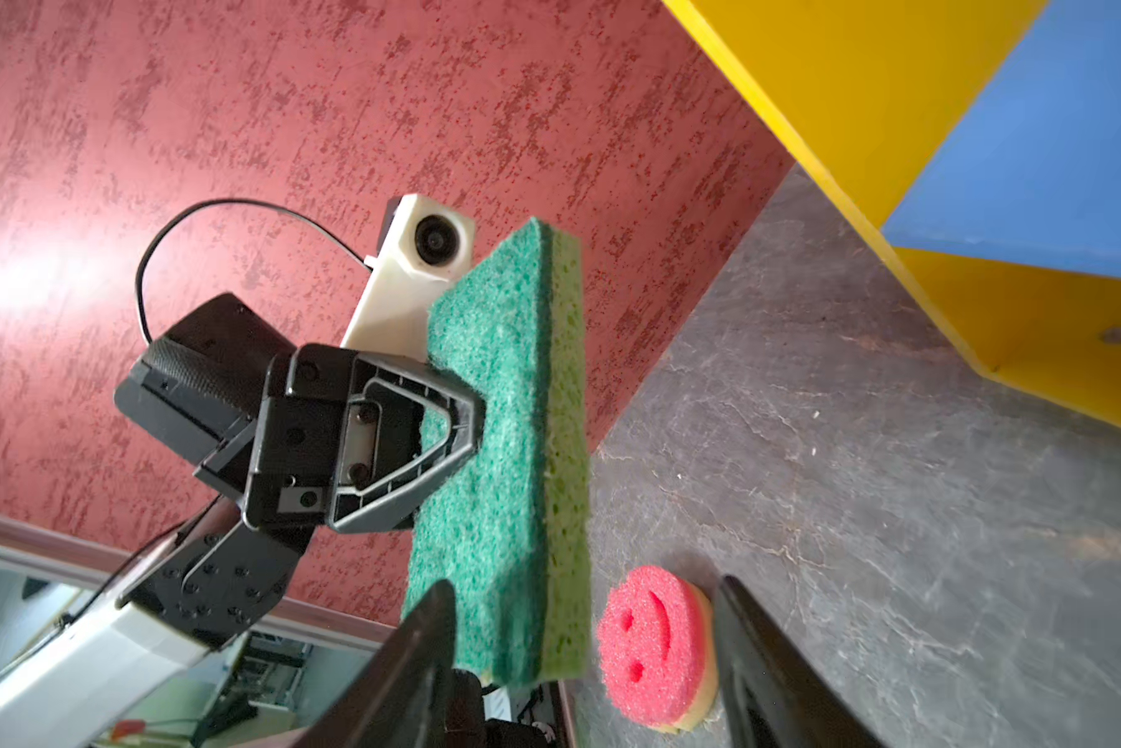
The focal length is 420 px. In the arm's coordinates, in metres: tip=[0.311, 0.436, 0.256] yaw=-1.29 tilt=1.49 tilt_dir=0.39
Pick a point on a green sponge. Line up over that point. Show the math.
Green sponge: at (501, 525)
Where the gripper would land: (573, 602)
Error right in the picture ≈ -0.010 m
Error up in the picture ≈ 0.016 m
Picture right, in the arm's axes = (cos(yaw), sin(yaw)) = (cos(-1.29), sin(-1.29)) = (0.277, -0.961)
Picture up, in the arm's axes = (-sin(yaw), cos(yaw)) = (0.961, 0.277)
Move = error right × picture right + error up × picture up = -0.010 × (0.277, -0.961) + 0.016 × (0.961, 0.277) = (0.013, 0.014) m
New position = tip + move = (0.311, 0.436) + (0.013, 0.014) = (0.324, 0.450) m
Length of the move = √(0.013² + 0.014²) = 0.019 m
Lined up already (within 0.02 m)? 0.019 < 0.02, so yes
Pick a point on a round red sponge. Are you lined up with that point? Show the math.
Round red sponge: at (654, 627)
Where the gripper would land: (573, 602)
Error right in the picture ≈ -0.153 m (as if seen from straight overhead; perspective puts the point's pixel right of the landing spot)
Error up in the picture ≈ 0.105 m (as if seen from straight overhead; perspective puts the point's pixel below the landing spot)
Picture right, in the arm's axes = (cos(yaw), sin(yaw)) = (cos(-1.29), sin(-1.29)) = (0.277, -0.961)
Picture up, in the arm's axes = (-sin(yaw), cos(yaw)) = (0.961, 0.277)
Move = error right × picture right + error up × picture up = -0.153 × (0.277, -0.961) + 0.105 × (0.961, 0.277) = (0.059, 0.176) m
New position = tip + move = (0.311, 0.436) + (0.059, 0.176) = (0.370, 0.612) m
Length of the move = √(0.059² + 0.176²) = 0.186 m
Lined up (within 0.02 m)? 0.186 ≥ 0.02, so no
